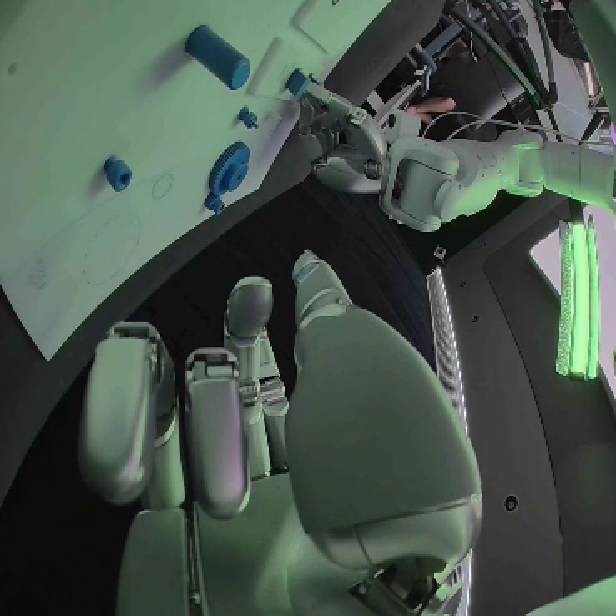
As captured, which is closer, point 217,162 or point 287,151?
point 217,162

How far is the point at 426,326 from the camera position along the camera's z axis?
2.51 meters

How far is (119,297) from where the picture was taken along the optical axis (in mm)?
210

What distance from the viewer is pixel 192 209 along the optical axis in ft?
0.79

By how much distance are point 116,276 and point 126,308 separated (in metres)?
0.09

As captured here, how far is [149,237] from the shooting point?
7.58 inches

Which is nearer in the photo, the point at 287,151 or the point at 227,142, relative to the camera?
the point at 227,142

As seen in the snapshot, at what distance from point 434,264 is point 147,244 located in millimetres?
4020

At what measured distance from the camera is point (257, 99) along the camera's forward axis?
0.20 metres

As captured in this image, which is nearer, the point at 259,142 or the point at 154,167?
the point at 154,167

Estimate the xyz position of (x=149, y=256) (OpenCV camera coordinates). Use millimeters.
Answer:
(-175, -50, 211)

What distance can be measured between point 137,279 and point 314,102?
280 millimetres

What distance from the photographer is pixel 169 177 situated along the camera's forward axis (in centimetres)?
16.6

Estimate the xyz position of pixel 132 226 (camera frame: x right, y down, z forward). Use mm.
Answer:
(-151, -61, 157)

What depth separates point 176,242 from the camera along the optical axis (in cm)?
27.5

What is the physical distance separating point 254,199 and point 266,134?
212 mm

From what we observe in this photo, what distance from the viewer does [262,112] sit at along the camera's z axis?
223 millimetres

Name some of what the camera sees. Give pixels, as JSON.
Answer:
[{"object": "cylinder", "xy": [219, 59]}]
